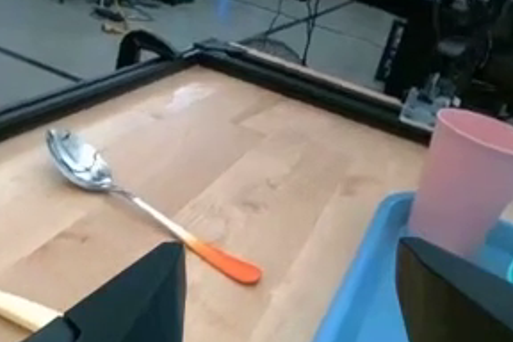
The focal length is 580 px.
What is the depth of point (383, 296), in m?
0.419
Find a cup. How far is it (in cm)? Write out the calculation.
Location: (476, 179)
Edge pixels: (423, 165), (511, 200)
Apparent size = √((511 - 423)² + (200 - 165)²) = 95 px
True size ≈ 6.9 cm
Distance = focal length × true size / apparent size = 580 × 6.9 / 95 = 42.1 cm
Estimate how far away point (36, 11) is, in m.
3.500
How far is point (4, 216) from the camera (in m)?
0.374
